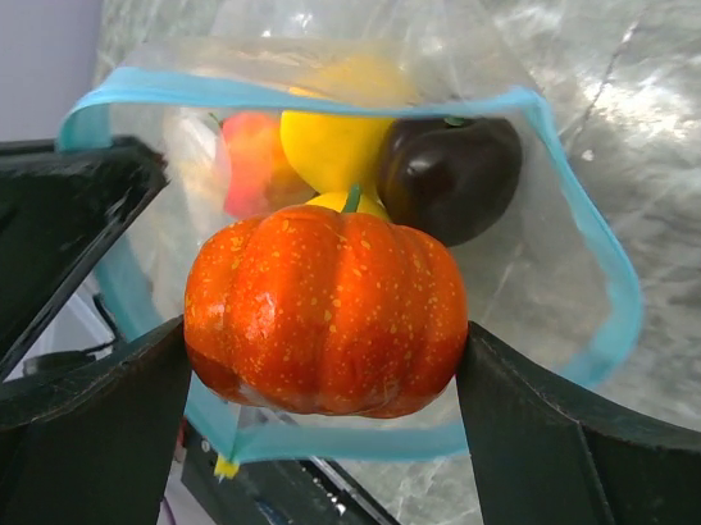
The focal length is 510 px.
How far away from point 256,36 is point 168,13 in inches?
5.15

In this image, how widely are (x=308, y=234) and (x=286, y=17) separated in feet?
0.976

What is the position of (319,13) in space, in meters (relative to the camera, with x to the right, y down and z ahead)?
(-0.021, -0.169, 0.341)

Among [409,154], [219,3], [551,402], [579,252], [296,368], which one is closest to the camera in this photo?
[551,402]

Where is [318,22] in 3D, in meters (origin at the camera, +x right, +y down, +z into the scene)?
(-0.022, -0.163, 0.342)

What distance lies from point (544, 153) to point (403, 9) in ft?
0.409

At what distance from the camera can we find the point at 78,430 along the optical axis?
0.221 ft

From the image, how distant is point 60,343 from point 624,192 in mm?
597

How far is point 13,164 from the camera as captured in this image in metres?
0.117

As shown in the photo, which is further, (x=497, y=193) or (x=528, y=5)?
(x=528, y=5)

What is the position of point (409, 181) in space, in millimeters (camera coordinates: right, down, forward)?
(25, -34, 212)

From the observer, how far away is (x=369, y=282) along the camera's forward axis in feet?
0.377

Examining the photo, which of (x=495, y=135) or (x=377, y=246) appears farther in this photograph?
(x=495, y=135)

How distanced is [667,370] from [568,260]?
0.066m

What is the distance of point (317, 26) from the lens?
0.343m

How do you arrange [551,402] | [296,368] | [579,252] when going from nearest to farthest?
[551,402] → [296,368] → [579,252]

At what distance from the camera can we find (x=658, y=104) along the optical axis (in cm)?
22.6

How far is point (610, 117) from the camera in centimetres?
23.8

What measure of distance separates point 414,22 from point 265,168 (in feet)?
0.425

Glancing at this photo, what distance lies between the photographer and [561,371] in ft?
0.849

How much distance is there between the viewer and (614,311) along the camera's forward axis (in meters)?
0.243

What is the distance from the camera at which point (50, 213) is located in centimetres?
12.3
